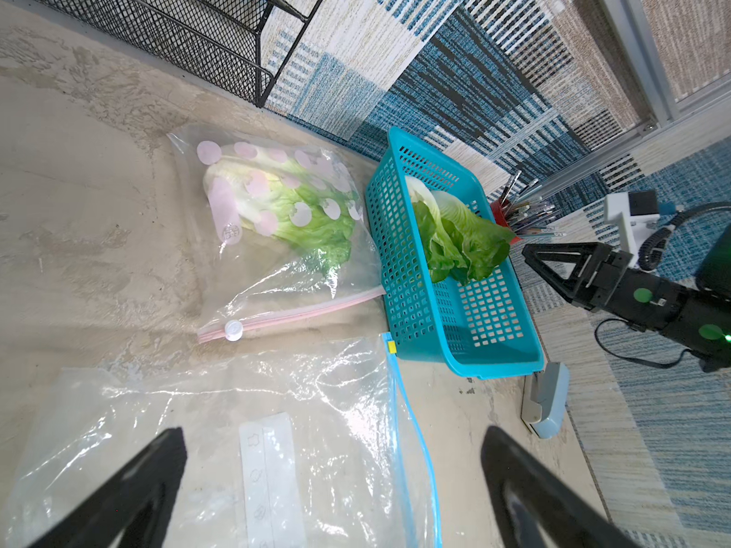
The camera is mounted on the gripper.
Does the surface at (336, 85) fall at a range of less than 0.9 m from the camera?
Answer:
yes
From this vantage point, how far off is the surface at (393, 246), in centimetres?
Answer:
44.9 cm
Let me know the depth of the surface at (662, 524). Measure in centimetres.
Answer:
65.2 cm
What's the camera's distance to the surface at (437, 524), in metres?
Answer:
0.382 m
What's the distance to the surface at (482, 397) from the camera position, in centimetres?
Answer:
54.9 cm
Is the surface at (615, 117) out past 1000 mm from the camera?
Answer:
no
